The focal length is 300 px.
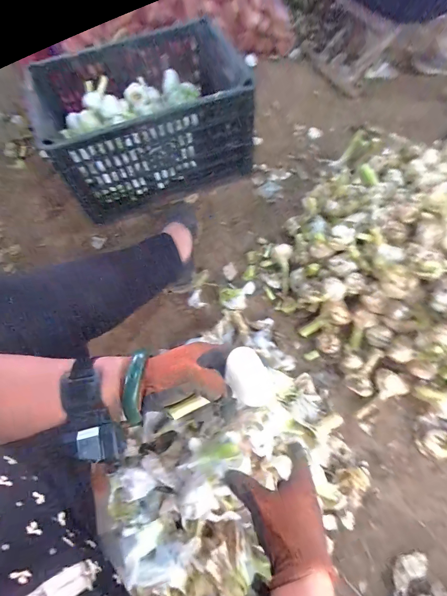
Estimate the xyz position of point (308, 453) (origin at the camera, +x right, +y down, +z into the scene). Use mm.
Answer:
(146, 266, 512)

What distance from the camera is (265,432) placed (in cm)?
50.6

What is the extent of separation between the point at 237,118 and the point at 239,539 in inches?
31.25

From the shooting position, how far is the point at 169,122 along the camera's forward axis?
1.858 feet

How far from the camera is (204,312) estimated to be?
65.4cm

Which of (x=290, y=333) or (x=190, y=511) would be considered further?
(x=290, y=333)

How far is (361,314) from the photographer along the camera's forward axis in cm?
59.4

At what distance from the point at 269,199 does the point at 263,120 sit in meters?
0.294

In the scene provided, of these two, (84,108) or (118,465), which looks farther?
(84,108)

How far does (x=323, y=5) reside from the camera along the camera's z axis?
37.99 inches

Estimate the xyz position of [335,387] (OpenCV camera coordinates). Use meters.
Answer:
(0.222, 0.179, 0.595)

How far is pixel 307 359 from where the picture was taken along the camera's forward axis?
2.038 ft

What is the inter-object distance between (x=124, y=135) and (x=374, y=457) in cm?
73.8

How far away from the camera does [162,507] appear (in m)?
0.477

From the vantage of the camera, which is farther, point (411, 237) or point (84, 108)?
point (84, 108)

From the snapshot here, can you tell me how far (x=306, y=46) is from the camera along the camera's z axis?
100.6 cm

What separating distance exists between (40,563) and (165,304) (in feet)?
1.683

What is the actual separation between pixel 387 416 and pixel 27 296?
830 millimetres

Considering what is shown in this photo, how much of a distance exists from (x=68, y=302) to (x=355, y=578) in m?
0.775

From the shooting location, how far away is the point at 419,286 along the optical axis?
1.704ft

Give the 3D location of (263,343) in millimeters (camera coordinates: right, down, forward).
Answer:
(80, 92, 599)

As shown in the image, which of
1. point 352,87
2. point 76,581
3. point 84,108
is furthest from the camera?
point 352,87

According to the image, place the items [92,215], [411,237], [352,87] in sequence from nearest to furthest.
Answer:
[411,237]
[92,215]
[352,87]
